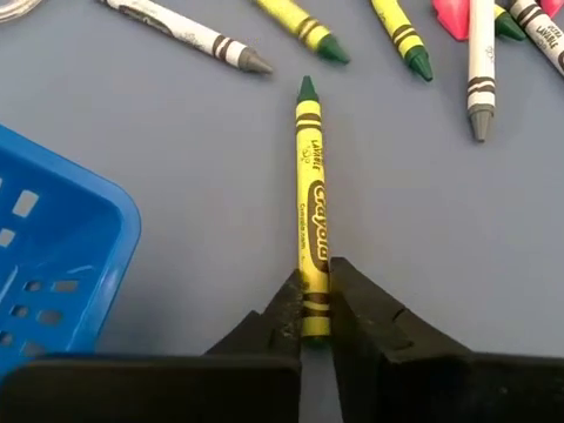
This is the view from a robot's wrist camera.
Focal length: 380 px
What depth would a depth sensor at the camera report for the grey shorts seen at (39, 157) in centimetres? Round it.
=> I can't find the grey shorts in this picture.
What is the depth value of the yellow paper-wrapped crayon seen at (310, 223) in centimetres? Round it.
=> Somewhere near 11 cm.
